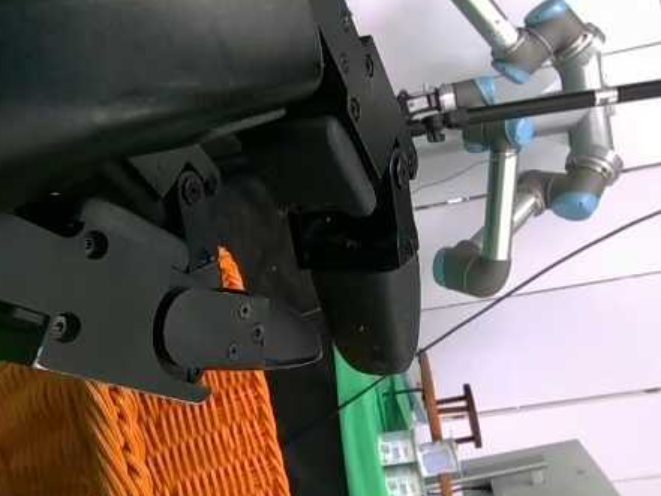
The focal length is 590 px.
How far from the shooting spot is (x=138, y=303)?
10.2cm

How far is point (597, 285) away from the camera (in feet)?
6.772

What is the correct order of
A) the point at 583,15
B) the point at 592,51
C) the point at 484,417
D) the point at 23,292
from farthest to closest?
the point at 484,417 > the point at 583,15 > the point at 592,51 > the point at 23,292

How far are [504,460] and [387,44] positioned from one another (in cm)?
136.7

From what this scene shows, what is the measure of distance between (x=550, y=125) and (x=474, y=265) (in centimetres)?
49.0

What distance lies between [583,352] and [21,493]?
2079 mm

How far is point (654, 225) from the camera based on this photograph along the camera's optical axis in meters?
1.980

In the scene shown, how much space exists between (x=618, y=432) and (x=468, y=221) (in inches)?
35.69

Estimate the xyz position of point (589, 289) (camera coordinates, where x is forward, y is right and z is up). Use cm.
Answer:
(206.8, 92.3, -14.9)

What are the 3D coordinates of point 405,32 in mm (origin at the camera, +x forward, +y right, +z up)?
(1982, 254, 731)

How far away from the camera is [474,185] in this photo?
1.998 metres

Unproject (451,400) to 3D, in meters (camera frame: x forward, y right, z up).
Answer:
(1.191, 0.248, -0.312)

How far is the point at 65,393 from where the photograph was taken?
217 mm

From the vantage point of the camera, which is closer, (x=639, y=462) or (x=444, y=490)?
(x=444, y=490)

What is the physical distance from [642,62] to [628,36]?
9.4cm

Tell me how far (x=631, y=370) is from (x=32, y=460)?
2.136 meters

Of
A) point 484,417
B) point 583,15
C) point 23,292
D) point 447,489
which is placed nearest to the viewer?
point 23,292

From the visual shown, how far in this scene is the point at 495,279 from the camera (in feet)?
4.976

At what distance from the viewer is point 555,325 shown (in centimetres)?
207.1

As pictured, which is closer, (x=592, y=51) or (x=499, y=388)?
(x=592, y=51)

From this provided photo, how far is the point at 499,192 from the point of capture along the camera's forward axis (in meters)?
1.457

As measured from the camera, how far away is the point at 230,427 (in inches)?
15.04

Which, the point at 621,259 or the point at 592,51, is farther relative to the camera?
the point at 621,259
